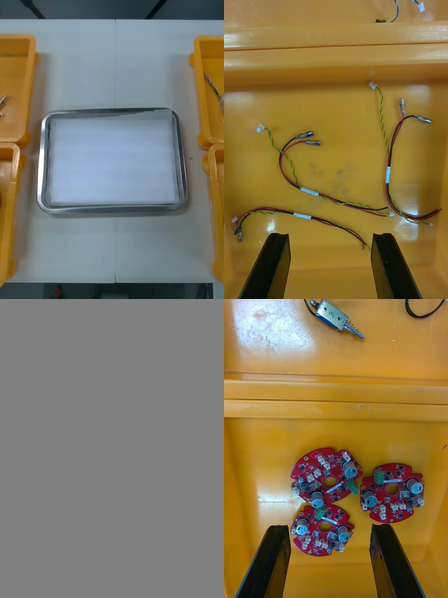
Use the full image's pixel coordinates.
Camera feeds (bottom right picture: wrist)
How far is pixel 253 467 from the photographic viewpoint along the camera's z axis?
243 millimetres

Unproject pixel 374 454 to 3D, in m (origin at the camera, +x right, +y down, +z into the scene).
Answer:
(0.056, 0.014, 0.244)

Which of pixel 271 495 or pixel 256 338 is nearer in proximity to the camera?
pixel 256 338

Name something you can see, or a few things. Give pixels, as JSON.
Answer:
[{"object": "black cable", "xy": [421, 317]}]

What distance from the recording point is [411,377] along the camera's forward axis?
212mm

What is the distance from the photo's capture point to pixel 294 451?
23.7 centimetres

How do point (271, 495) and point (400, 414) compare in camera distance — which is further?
point (271, 495)

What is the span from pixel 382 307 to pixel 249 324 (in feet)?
0.45

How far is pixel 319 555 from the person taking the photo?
288 mm

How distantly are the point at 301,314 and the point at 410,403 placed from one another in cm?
14.1

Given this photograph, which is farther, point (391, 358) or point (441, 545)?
point (441, 545)

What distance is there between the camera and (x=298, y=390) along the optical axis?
15.0 cm

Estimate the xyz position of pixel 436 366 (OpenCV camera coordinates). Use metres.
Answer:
(0.121, -0.089, 0.209)

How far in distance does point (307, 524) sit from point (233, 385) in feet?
0.68

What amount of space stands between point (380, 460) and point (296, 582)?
9.51 inches

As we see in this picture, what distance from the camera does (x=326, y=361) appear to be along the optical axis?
0.20 meters

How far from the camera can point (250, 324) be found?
0.611ft

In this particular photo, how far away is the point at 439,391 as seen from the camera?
0.507ft
